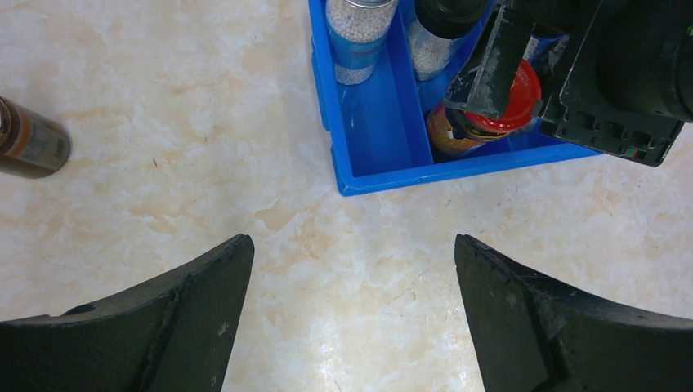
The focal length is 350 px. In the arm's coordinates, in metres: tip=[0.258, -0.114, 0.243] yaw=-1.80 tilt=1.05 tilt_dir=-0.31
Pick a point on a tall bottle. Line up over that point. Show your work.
Tall bottle: at (34, 139)
Going straight down, the gripper lands at: (323, 253)
Error right in the image ≈ -0.255 m
Error up in the image ≈ 0.095 m
Image right, in the arm's axes = (cos(yaw), sin(yaw)) = (cos(-1.80), sin(-1.80)) = (-0.227, -0.974)
Image up, in the arm's axes = (-sin(yaw), cos(yaw)) = (0.974, -0.227)
Move = error right × image right + error up × image up = -0.255 × (-0.227, -0.974) + 0.095 × (0.974, -0.227) = (0.150, 0.227) m
Target = tip + move = (0.258, -0.114) + (0.150, 0.227) = (0.408, 0.113) m
Length of the move = √(0.150² + 0.227²) = 0.272 m
Lined up before the move (within 0.02 m)? 0.272 ≥ 0.02, so no
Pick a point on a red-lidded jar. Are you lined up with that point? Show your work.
Red-lidded jar: at (460, 130)
Going straight down, the gripper lands at: (323, 253)
Error right in the image ≈ 0.109 m
Error up in the image ≈ 0.101 m
Image right, in the arm's axes = (cos(yaw), sin(yaw)) = (cos(-1.80), sin(-1.80)) = (-0.227, -0.974)
Image up, in the arm's axes = (-sin(yaw), cos(yaw)) = (0.974, -0.227)
Move = error right × image right + error up × image up = 0.109 × (-0.227, -0.974) + 0.101 × (0.974, -0.227) = (0.074, -0.129) m
Target = tip + move = (0.258, -0.114) + (0.074, -0.129) = (0.332, -0.243) m
Length of the move = √(0.074² + (-0.129)²) = 0.149 m
Lined up (within 0.02 m)? 0.149 ≥ 0.02, so no
